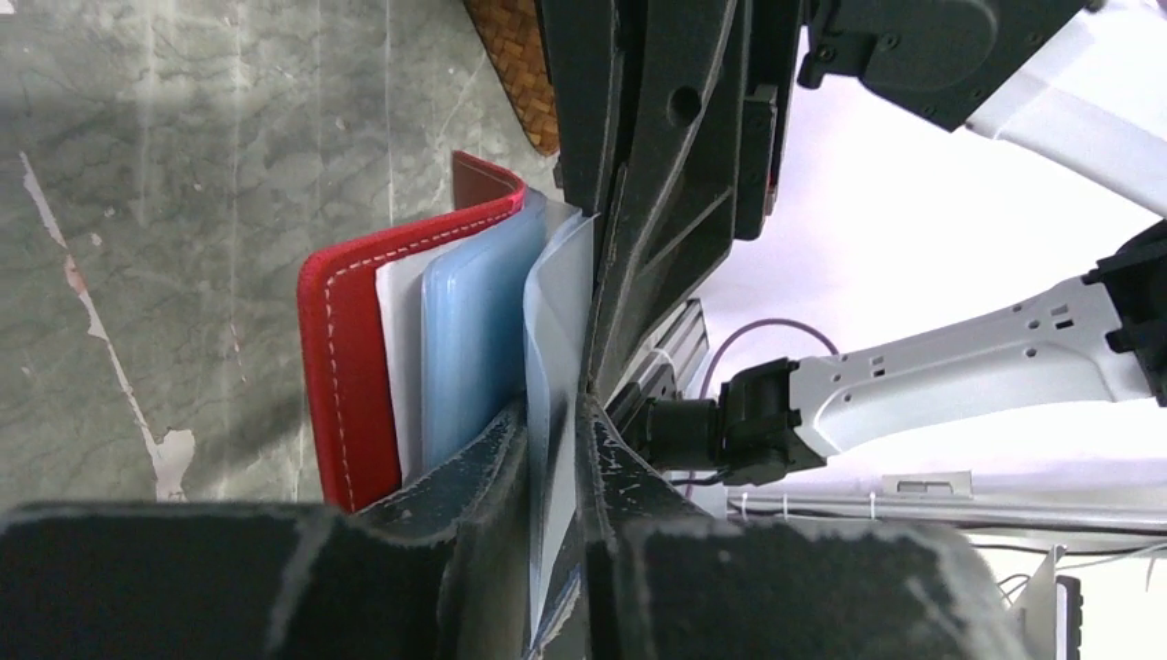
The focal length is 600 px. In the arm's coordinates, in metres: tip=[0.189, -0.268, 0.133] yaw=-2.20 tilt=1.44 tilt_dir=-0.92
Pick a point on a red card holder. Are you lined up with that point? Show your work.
Red card holder: at (341, 340)
Going straight down, the gripper lands at: (239, 436)
Gap right in the picture ≈ -0.063 m, after correcting for the viewing angle (in raw pixels, the point is right of the landing spot)
Gap up in the picture ≈ -0.002 m
Picture right, in the arm's axes = (cos(yaw), sin(yaw)) = (cos(-2.20), sin(-2.20)) = (-0.589, -0.808)
Picture up, in the arm's axes = (-sin(yaw), cos(yaw)) = (0.808, -0.589)
Move = gap right · picture right + gap up · picture up = -0.063 · (-0.589, -0.808) + (-0.002) · (0.808, -0.589) = (0.035, 0.052) m
New position = tip + move = (0.189, -0.268) + (0.035, 0.052) = (0.224, -0.216) m
Distance to move = √(0.035² + 0.052²) = 0.063 m
Lined up (within 0.02 m)? 0.063 ≥ 0.02, so no
